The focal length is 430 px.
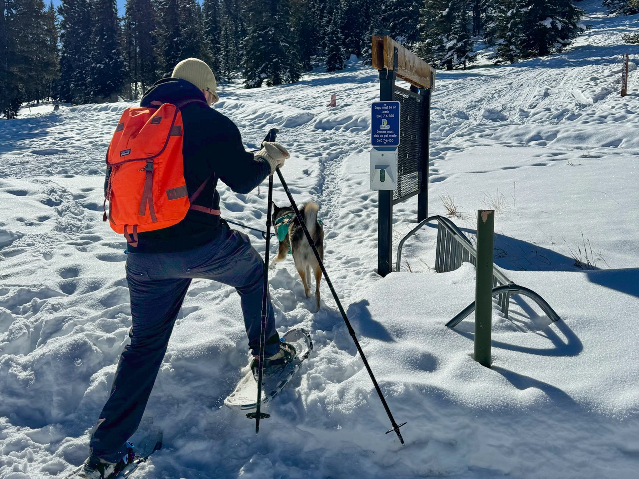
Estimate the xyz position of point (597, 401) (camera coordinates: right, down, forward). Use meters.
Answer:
(1.49, 0.87, 2.32)

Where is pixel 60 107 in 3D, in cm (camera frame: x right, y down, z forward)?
(-2090, -1068, 3488)

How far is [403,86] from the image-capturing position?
1043cm

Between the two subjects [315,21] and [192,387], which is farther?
[315,21]

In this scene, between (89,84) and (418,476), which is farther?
(89,84)

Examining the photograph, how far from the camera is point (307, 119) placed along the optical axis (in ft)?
57.1

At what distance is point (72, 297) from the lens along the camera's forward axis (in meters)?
4.07

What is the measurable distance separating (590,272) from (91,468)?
389 cm

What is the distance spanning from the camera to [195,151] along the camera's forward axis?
2174 mm

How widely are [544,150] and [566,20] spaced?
24.0 m

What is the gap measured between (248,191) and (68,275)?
130 inches

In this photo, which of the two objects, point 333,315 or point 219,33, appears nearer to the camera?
point 333,315

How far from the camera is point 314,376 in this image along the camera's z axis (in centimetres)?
300

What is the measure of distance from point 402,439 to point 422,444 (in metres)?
0.12

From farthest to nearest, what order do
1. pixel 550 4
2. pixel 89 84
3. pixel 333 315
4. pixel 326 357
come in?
pixel 89 84
pixel 550 4
pixel 333 315
pixel 326 357

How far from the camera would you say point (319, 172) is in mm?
10500

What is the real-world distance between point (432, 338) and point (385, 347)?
14.3 inches

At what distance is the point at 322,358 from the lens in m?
3.22

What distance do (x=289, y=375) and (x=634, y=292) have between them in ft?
8.56

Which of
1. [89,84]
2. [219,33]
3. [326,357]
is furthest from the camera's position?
[219,33]

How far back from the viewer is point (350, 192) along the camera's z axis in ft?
29.2

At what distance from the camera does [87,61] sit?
43.6 m

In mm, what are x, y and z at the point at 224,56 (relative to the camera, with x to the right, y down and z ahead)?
(-11477, -22081, 52219)
